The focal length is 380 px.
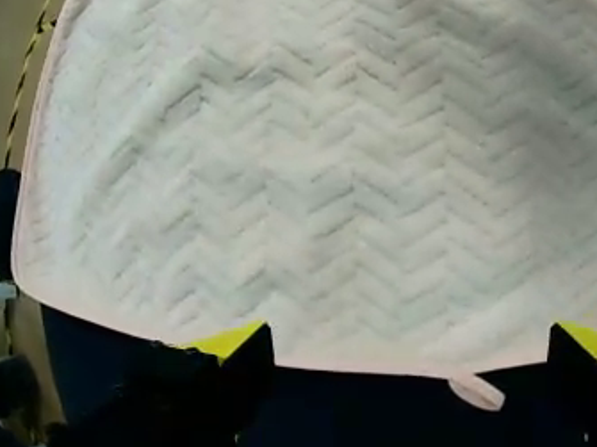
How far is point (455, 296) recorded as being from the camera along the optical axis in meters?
0.193

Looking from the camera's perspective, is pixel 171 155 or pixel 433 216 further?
pixel 171 155

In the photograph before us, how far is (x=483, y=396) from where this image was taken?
181mm

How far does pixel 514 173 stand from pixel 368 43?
11.6 cm

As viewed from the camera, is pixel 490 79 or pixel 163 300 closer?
pixel 490 79

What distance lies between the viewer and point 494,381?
7.40 inches

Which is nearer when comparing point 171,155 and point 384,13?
point 384,13

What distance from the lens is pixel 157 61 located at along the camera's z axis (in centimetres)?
23.7

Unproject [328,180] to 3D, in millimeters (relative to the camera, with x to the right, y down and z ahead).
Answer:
(17, -24, 210)

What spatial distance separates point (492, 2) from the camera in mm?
182

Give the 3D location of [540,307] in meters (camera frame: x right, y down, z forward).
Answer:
(0.133, 0.052, 0.179)

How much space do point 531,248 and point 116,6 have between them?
0.356 metres

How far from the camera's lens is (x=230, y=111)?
0.718ft

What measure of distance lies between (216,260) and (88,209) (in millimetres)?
117

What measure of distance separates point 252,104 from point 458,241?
0.471 feet

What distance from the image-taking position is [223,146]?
0.721 feet

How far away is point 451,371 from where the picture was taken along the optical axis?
18.9 cm

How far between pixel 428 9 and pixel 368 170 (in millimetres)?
107

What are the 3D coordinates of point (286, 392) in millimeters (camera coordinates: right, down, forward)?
(-13, 105, 221)

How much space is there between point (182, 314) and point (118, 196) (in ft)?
0.294

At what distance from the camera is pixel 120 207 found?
24.1cm
